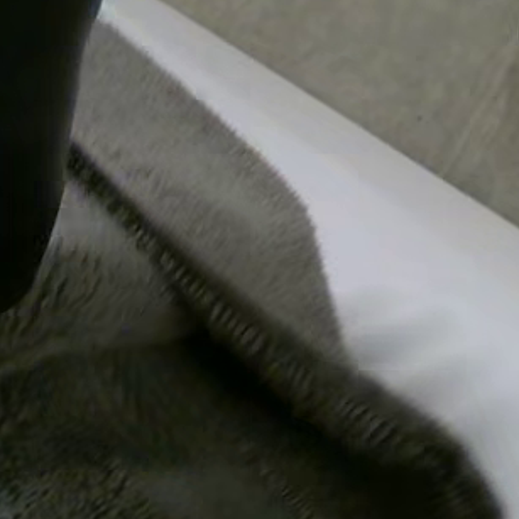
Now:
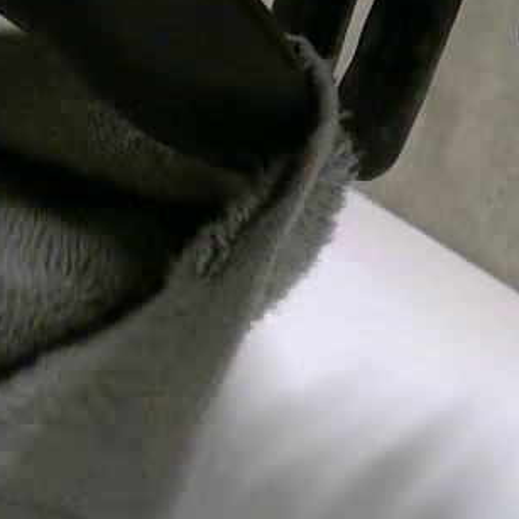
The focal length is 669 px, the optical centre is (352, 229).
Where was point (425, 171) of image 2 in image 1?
[504, 155]
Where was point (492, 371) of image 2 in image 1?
out of view
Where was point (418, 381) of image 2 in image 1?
[513, 356]
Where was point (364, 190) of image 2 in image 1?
[441, 172]
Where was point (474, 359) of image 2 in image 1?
out of view
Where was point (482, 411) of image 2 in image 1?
out of view
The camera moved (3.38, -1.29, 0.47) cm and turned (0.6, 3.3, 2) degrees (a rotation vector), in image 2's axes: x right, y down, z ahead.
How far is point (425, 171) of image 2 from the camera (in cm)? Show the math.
Match in image 1: (504, 155)
Lens distortion: small
Without the rotation = (504, 155) rotated by (-0.6, -3.3, -2) degrees = (461, 158)
Disparity in x = 461 - 425 = 36 px
Pixels from centre = 461 - 352 = 109 px
Depth = (focal length * move right - pixels from centre * move ahead) / disparity = (669 * 3.38 - 109 * 0.47) / 36 = (2261.22 - 51.23) / 36 = 2209.99 / 36 = 61.4 cm
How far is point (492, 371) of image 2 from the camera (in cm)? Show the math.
Match in image 1: out of view, so can't triangulate
Estimated depth ≈ 41.5 cm
